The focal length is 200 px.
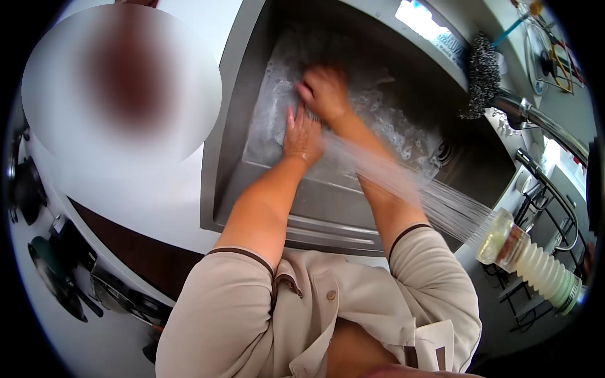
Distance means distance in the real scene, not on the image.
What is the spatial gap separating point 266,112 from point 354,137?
0.201 metres

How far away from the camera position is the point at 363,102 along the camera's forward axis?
1.351 feet

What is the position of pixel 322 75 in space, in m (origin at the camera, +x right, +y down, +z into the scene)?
(0.031, -0.217, 0.334)

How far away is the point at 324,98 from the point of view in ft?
1.145

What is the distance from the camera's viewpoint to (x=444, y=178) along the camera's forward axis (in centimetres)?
58.2

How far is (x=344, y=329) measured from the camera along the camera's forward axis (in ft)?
0.553

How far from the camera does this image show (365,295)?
187 millimetres

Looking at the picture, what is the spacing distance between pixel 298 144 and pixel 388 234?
10.72 inches

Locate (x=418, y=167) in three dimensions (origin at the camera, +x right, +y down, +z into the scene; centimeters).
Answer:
(36.4, -6.3, 55.1)

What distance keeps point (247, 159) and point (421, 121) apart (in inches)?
19.12

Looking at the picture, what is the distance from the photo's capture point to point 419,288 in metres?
0.180

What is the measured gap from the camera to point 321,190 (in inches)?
19.96

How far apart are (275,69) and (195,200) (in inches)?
11.79

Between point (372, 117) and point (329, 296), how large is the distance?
406 millimetres

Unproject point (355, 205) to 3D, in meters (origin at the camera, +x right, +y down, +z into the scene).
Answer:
(0.135, 0.050, 0.521)

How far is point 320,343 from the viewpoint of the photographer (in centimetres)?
12.7

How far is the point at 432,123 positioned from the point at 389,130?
0.504 feet

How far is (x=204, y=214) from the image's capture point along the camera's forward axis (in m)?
0.294
